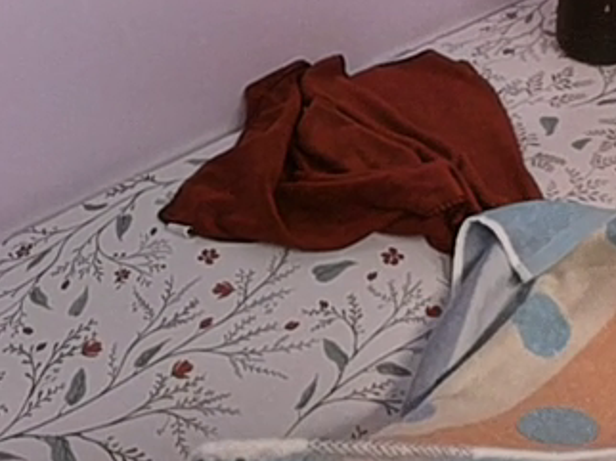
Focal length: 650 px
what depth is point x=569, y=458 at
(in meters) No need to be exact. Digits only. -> 0.33
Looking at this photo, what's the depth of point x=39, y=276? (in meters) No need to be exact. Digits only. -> 0.51
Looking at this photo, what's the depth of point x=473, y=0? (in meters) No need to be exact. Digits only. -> 0.76
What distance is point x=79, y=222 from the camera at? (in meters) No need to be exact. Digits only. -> 0.56
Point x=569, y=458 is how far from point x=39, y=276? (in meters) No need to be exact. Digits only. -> 0.42
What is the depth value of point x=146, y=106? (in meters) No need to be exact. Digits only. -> 0.59
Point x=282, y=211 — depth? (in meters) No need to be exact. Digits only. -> 0.51
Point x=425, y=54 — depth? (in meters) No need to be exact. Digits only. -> 0.65
